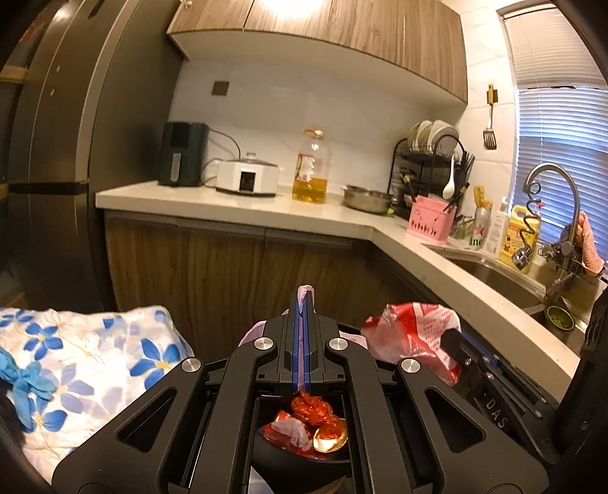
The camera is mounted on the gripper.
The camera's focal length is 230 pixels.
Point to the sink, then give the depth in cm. (x=494, y=274), 59.9 cm
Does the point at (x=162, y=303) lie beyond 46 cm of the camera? Yes
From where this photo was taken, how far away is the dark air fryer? Roughly 85.7 cm
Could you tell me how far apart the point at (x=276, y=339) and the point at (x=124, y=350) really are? Roughly 34.8 cm
